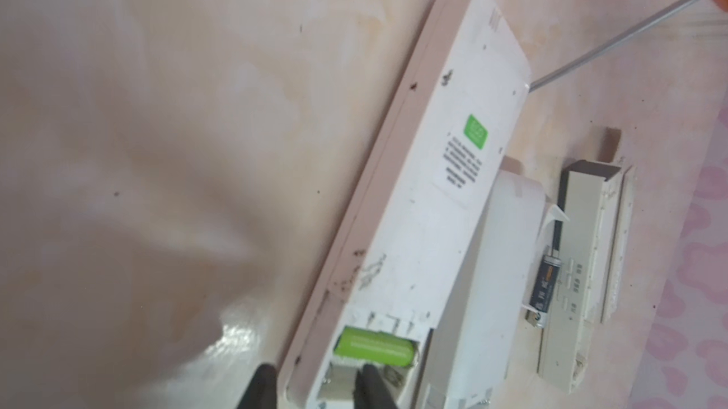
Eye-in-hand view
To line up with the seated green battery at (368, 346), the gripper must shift right.
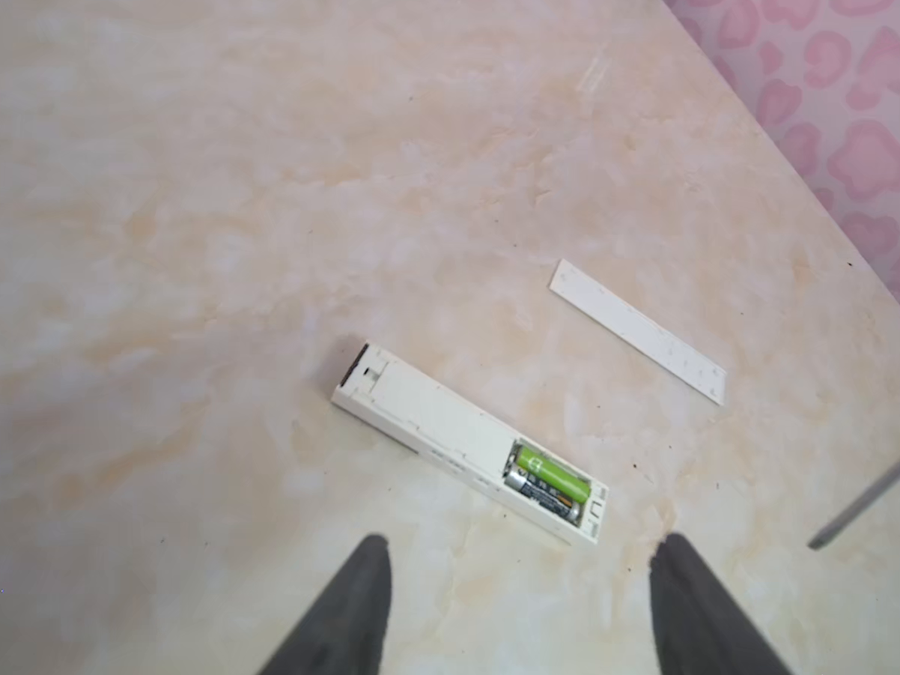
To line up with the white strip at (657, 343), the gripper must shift right.
